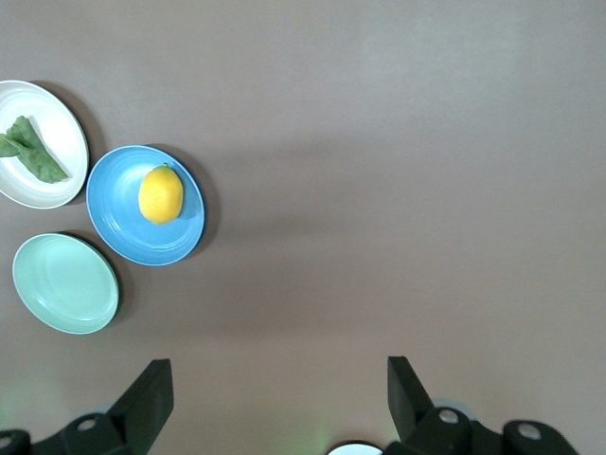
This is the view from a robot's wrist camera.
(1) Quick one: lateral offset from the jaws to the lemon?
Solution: left: 19.7 centimeters
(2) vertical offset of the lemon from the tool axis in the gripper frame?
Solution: up: 6.6 centimeters
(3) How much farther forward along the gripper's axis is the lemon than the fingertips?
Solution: 38.4 centimeters
